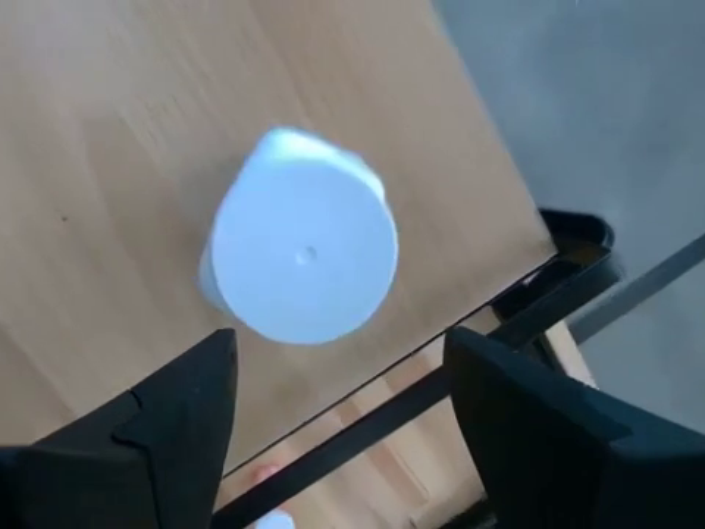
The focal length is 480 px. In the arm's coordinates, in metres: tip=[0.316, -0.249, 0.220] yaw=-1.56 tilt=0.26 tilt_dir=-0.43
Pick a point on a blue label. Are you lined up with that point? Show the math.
Blue label: pixel (301, 257)
Going straight down, the gripper lands at: (310, 289)
Gap right in the picture: about -0.013 m
Gap up in the picture: about 0.021 m
Picture right, in the arm's axes = (cos(yaw), sin(yaw)) = (cos(-1.56), sin(-1.56)) = (0.011, -1.000)
Picture up, in the arm's axes = (-sin(yaw), cos(yaw)) = (1.000, 0.011)
Move = gap right * picture right + gap up * picture up = -0.013 * (0.011, -1.000) + 0.021 * (1.000, 0.011) = (0.021, 0.013) m
New position = tip + move = (0.316, -0.249) + (0.021, 0.013) = (0.337, -0.236) m
Length of the move = sqrt(0.021^2 + 0.013^2) = 0.025 m
Lined up (within 0.02 m)? 0.025 >= 0.02, so no
